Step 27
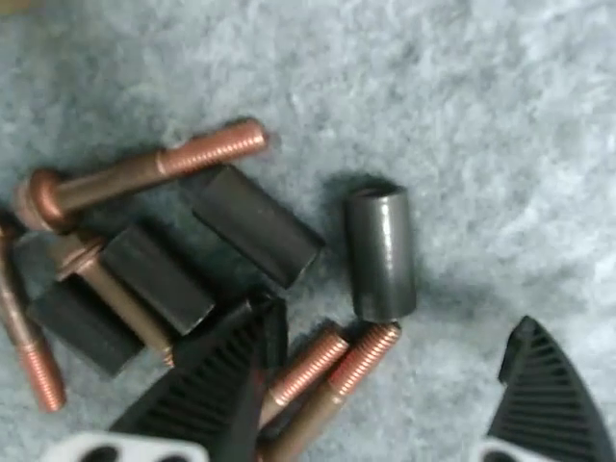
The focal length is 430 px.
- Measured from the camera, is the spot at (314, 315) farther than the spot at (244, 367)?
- yes
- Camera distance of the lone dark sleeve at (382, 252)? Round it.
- around 11 centimetres
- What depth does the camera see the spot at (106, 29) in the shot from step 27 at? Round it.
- around 12 centimetres
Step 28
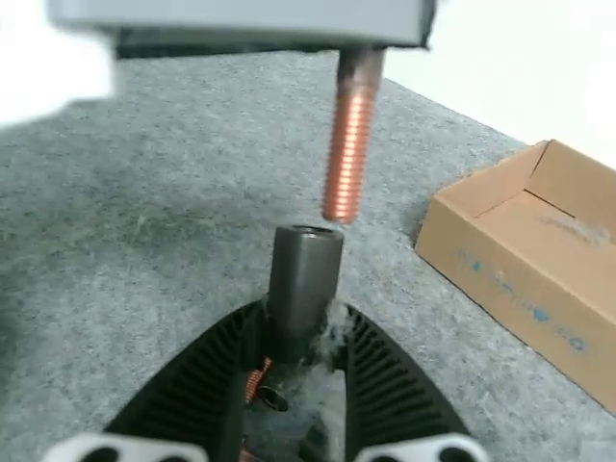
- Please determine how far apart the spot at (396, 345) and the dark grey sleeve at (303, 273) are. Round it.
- around 3 centimetres
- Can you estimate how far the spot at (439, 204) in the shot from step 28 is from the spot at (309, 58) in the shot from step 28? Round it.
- around 39 centimetres
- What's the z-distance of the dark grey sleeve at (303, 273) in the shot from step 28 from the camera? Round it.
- around 11 centimetres
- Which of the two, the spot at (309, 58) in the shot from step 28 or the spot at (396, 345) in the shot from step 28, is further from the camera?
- the spot at (309, 58) in the shot from step 28
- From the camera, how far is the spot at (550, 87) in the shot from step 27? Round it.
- around 10 centimetres
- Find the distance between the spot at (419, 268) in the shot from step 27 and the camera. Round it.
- around 12 centimetres
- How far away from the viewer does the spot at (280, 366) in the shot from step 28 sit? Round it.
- around 12 centimetres
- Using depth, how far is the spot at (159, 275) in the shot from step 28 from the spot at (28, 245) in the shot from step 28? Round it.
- around 9 centimetres
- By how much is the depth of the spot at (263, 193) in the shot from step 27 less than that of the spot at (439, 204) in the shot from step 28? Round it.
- 15 centimetres
